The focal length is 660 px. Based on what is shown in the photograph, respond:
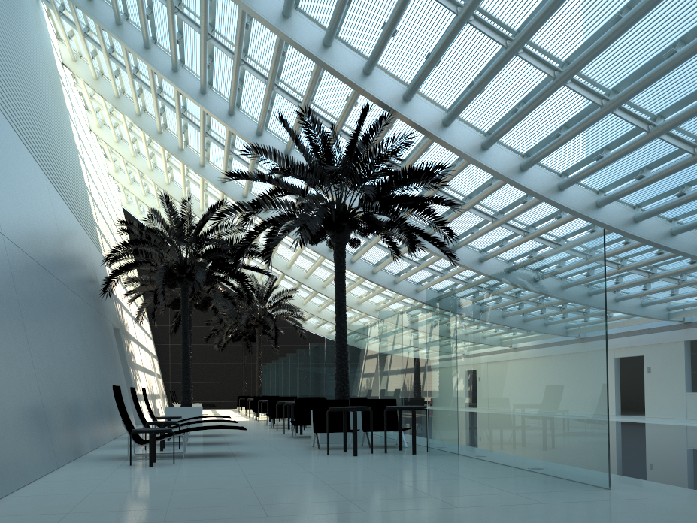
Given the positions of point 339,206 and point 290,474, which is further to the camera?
point 339,206

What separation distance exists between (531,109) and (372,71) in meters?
3.37

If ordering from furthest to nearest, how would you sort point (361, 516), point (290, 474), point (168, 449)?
1. point (168, 449)
2. point (290, 474)
3. point (361, 516)

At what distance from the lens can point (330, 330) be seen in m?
43.2

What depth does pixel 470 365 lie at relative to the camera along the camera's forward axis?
32.4ft

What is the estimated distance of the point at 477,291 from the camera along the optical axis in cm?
980

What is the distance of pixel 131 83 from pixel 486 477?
1962 centimetres

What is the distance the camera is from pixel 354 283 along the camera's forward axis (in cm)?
2906

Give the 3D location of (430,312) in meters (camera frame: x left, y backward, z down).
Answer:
(-1.30, -10.46, 0.82)

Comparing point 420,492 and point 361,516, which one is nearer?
point 361,516

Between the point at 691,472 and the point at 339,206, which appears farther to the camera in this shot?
the point at 339,206

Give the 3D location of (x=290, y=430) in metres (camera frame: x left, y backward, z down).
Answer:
(1.53, -16.87, 4.46)

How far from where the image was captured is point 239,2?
45.6ft

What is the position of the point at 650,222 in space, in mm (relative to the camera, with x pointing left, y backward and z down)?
(-6682, -15012, -829)

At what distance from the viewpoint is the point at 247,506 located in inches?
217

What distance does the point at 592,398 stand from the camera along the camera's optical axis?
677 cm

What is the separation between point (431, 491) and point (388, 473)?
4.84 feet

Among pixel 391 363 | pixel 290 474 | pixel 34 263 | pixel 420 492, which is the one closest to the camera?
pixel 420 492

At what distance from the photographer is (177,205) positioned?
112 ft

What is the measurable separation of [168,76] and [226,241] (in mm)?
5040

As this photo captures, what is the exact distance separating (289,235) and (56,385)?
16247mm

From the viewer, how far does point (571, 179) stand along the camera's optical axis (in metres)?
14.2

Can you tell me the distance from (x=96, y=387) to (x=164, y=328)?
2912 cm
